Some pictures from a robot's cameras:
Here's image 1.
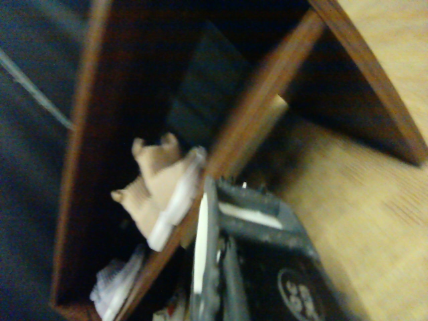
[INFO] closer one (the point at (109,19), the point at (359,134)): The point at (109,19)
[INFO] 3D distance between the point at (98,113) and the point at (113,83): 32 millimetres
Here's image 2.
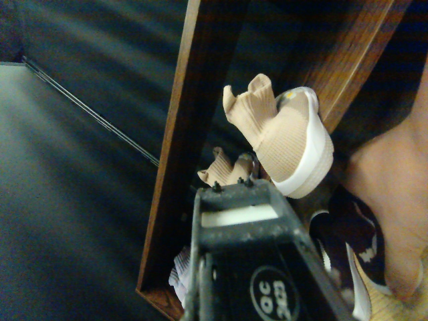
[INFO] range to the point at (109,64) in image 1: 167 millimetres
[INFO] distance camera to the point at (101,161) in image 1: 230 millimetres
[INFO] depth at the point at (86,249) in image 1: 323 millimetres
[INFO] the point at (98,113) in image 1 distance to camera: 184 millimetres
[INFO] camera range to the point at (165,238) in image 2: 360 millimetres
